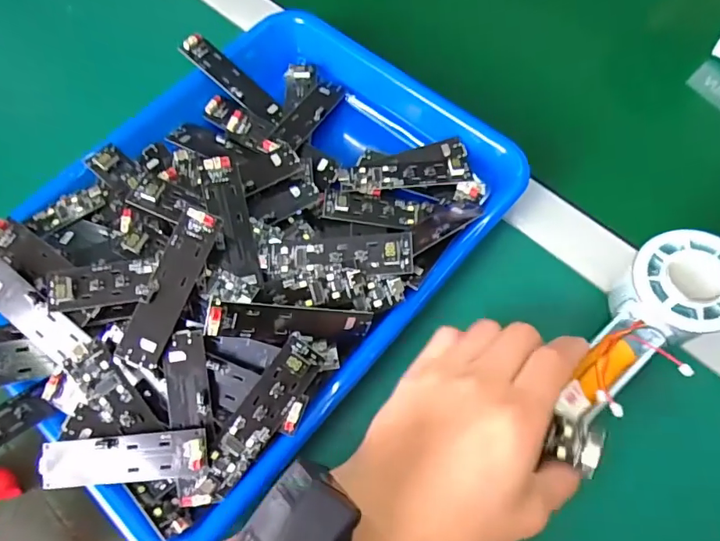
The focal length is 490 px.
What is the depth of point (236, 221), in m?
0.29
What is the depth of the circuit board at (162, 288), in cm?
27.0
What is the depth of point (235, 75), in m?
0.37
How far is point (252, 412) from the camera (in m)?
0.26
